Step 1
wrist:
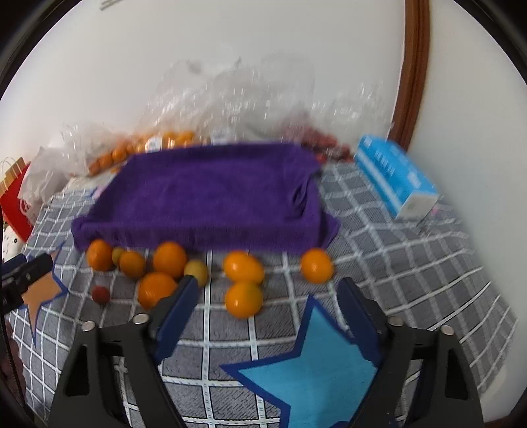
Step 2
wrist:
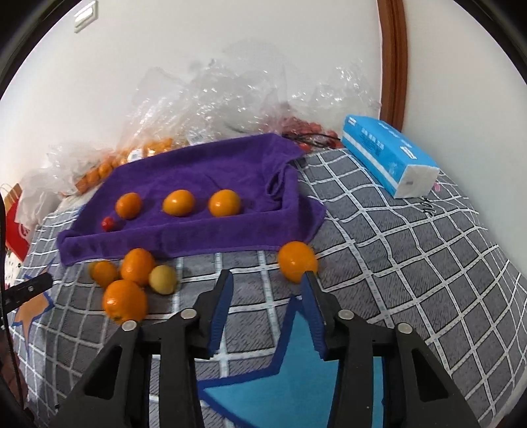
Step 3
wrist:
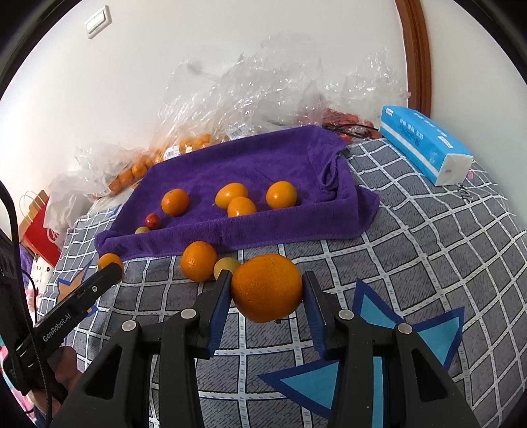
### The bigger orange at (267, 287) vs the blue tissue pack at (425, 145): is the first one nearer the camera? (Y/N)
Y

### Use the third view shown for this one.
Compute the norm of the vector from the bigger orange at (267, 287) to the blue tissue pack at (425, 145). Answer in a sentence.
The distance from the bigger orange at (267, 287) to the blue tissue pack at (425, 145) is 0.268 m.

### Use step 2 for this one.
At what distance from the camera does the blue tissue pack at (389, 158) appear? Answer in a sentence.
Relative to the camera, the blue tissue pack at (389, 158) sits at a depth of 0.213 m.

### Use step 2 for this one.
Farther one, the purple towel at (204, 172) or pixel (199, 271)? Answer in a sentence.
As for the purple towel at (204, 172) and pixel (199, 271), the farther away is the purple towel at (204, 172).

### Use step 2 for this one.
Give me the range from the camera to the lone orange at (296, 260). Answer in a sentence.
The z-distance from the camera to the lone orange at (296, 260) is 0.156 m.

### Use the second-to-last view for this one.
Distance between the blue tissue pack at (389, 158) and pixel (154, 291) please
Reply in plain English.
Straight-line distance, the blue tissue pack at (389, 158) to pixel (154, 291): 0.305 m.

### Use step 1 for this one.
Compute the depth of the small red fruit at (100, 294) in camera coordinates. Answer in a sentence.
The small red fruit at (100, 294) lies at roughly 0.157 m from the camera.

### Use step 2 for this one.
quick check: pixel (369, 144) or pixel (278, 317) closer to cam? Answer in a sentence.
Of pixel (369, 144) and pixel (278, 317), the lower depth value goes to pixel (278, 317).

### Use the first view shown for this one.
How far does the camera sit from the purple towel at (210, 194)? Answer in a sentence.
The purple towel at (210, 194) is at a depth of 0.291 m.

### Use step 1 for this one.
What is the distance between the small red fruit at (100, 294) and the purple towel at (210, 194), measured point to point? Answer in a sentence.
The straight-line distance between the small red fruit at (100, 294) and the purple towel at (210, 194) is 0.206 m.

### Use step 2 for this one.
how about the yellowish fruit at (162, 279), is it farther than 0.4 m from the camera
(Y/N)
N

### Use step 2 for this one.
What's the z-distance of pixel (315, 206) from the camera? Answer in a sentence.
The camera sees pixel (315, 206) at a depth of 0.211 m.

